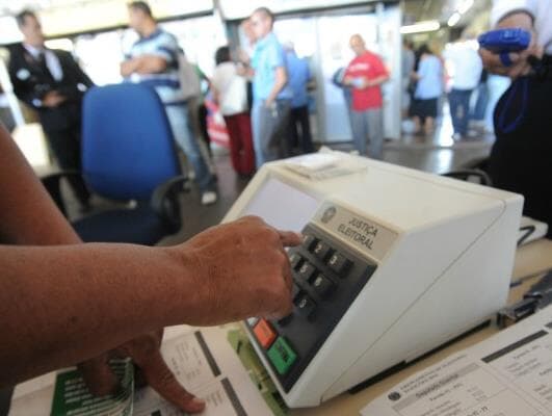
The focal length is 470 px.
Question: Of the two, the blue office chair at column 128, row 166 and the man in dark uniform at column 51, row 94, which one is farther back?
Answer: The man in dark uniform.

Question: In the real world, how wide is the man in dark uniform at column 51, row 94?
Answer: Roughly 0.5 metres.

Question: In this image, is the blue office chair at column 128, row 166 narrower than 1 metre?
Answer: Yes.

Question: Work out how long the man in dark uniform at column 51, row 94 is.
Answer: Roughly 1.5 metres.

